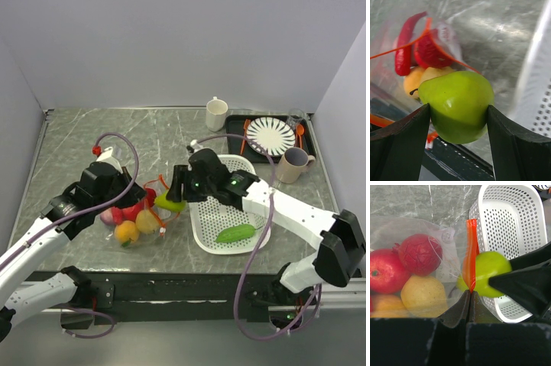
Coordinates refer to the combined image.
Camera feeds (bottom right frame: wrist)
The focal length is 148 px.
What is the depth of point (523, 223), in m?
0.475
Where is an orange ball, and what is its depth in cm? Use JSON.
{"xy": [384, 303], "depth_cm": 22.9}
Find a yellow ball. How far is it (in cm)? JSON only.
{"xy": [424, 294], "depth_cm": 25.0}
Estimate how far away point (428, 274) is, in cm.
27.1
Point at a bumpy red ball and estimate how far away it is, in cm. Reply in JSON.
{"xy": [420, 253], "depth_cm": 25.4}
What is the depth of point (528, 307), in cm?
18.4
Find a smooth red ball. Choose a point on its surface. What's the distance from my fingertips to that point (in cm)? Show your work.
Where the fingertips would meet: pixel (472, 294), depth ≈ 14.9 cm
Smooth red ball: pixel (380, 273), depth ≈ 22.3 cm
Ahead = object depth − fingertip depth = 22.3 − 14.9 = 7.4 cm
Right of the fingertips ≈ -14.3 cm
Down from the fingertips ≈ -2.2 cm
Straight-line distance = √(ahead² + right² + down²) = √(7.4² + (-14.3)² + (-2.2)²) = 16.3 cm
